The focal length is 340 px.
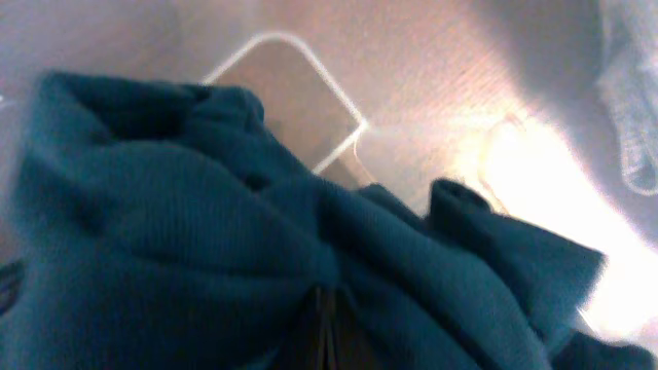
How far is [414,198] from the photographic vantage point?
0.641 ft

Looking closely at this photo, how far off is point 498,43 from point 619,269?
18.6 cm

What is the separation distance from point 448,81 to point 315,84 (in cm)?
7.7

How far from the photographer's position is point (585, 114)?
0.212 metres

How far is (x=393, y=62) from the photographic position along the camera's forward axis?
0.182 meters

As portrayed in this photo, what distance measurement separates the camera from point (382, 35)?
179 millimetres

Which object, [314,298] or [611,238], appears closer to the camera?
[314,298]

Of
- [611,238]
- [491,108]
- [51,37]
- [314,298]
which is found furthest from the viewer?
[611,238]

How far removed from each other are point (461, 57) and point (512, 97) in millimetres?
42

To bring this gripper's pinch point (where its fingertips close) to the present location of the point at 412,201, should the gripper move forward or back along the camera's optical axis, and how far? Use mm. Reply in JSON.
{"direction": "forward", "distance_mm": 100}

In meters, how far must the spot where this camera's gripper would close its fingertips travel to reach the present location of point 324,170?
0.097

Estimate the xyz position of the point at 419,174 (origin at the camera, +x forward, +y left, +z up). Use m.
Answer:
(0.194, -0.052, 0.007)

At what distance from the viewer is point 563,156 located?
0.700 ft

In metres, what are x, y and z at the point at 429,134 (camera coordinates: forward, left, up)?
(0.192, -0.057, 0.030)

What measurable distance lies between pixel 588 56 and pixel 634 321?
0.648 feet

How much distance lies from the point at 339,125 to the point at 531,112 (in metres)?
0.121

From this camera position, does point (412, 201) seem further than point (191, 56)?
Yes

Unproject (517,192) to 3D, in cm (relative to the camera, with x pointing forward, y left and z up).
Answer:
(21.0, -11.8, -0.4)

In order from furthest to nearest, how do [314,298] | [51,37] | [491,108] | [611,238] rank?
[611,238]
[491,108]
[51,37]
[314,298]

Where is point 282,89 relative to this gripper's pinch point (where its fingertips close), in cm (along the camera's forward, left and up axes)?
(7.7, 2.4, 8.3)

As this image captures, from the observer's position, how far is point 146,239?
0.087 meters

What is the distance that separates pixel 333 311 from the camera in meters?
0.077

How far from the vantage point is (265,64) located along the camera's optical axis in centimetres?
16.9

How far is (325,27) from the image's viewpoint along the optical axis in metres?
0.172

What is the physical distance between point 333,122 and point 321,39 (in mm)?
43

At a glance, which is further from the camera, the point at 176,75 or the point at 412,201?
the point at 412,201

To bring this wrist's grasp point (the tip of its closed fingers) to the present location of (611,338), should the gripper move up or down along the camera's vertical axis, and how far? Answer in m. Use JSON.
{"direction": "down", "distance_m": 0.079}
